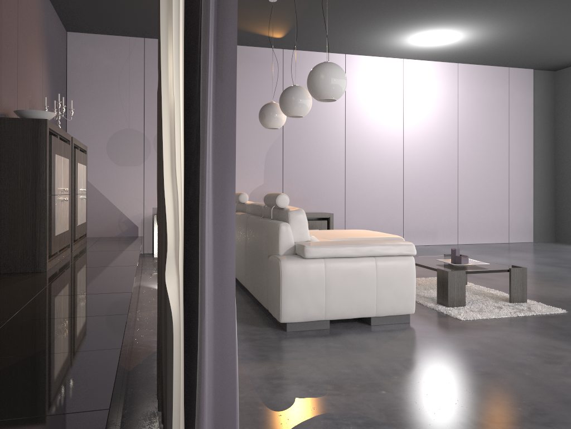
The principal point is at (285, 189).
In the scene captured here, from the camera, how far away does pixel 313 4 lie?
5640 mm

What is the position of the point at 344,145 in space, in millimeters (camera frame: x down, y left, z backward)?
(-689, -921, -7656)

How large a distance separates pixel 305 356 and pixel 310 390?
445 mm

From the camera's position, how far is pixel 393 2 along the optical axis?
557 centimetres

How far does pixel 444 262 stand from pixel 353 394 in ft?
7.62

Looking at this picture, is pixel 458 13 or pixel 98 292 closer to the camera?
pixel 98 292

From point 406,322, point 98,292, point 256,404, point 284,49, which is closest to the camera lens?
point 256,404

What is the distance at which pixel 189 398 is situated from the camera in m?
1.70

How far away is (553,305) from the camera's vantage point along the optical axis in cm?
378

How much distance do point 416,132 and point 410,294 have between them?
5168 mm

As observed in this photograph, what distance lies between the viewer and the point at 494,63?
822 cm

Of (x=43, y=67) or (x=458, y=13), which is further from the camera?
(x=458, y=13)

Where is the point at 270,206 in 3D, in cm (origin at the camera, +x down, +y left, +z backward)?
(13, 11, -369)

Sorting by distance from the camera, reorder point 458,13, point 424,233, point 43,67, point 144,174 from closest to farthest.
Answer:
1. point 43,67
2. point 458,13
3. point 144,174
4. point 424,233

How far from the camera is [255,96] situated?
729 cm

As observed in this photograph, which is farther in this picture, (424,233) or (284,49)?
(424,233)

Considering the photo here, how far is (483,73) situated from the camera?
831 cm

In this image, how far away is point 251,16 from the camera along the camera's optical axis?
19.8 feet

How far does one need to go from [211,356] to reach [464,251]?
21.2ft

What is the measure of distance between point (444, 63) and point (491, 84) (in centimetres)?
95

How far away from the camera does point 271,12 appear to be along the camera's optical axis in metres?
5.87

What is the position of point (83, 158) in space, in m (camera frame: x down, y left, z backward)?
(-0.33, 2.15, -5.26)

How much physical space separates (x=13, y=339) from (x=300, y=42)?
597cm
